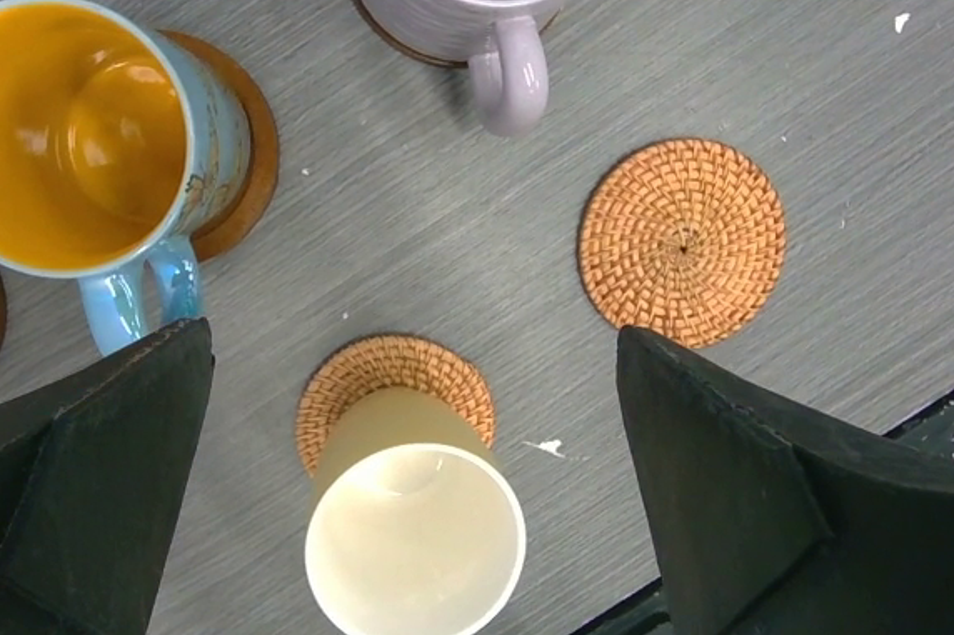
<question>How far away is the blue mug near (82, 140) from the hand's fingertips?</question>
<answer>23.6 cm from the fingertips.</answer>
<question>How far am I from the woven coaster near (681, 249), measured at the fingertips?</question>
<answer>25.3 cm away.</answer>
